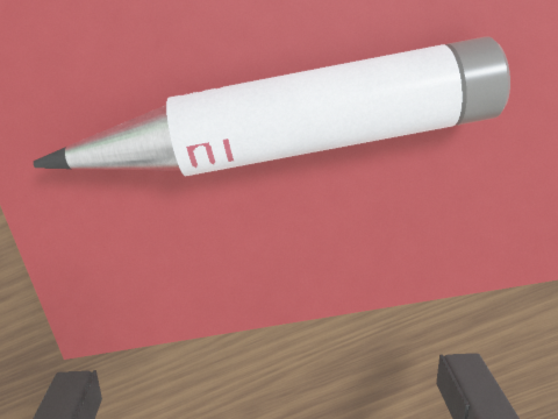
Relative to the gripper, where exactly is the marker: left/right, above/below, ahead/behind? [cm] 0.7 right, 6.7 up, 0.2 forward
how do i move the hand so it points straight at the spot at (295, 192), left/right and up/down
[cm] 0.7 right, 4.2 up
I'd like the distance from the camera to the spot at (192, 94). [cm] 11.0
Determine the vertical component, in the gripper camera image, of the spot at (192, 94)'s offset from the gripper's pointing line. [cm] 6.9 up
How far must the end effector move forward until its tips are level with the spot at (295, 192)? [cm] 1.9
